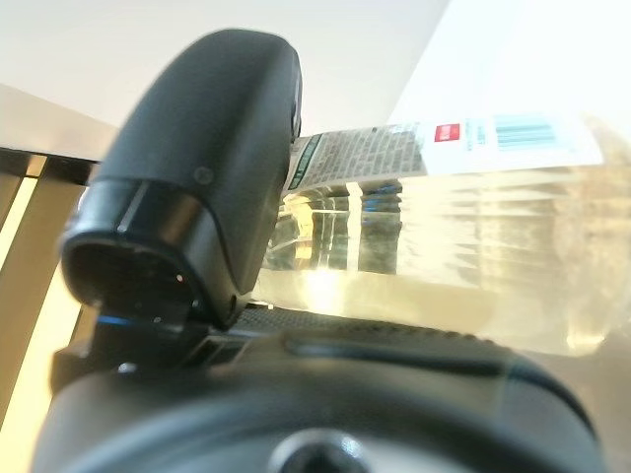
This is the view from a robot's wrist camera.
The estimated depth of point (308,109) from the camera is 388 millimetres.
